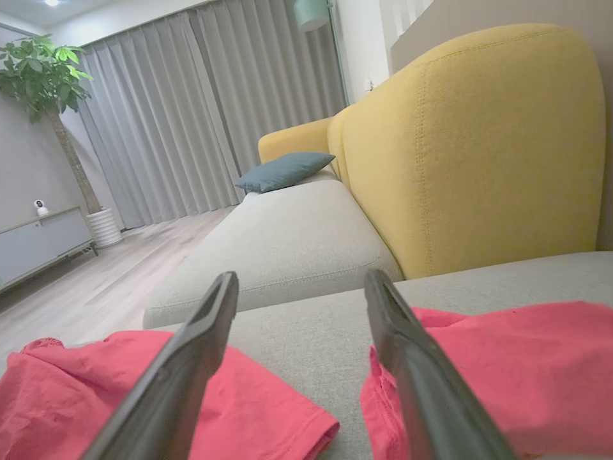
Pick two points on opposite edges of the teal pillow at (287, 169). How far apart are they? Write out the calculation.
Actual size ≈ 52.3 cm
Opposite edges: (243, 188), (328, 153)
Size in pixels = √((328 − 243)² + (188 − 153)²) = 92 px
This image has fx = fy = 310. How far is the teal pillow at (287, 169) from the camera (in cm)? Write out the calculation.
Distance = focal length × actual size ÷ size in pixels = 310 × 52.3 ÷ 92 = 176.2 cm
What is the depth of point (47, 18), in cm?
303.9
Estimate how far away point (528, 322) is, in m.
0.233
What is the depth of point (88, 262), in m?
2.796
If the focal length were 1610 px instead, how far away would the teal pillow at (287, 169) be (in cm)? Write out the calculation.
Distance = focal length × actual size ÷ size in pixels = 1610 × 52.3 ÷ 92 = 915.2 cm
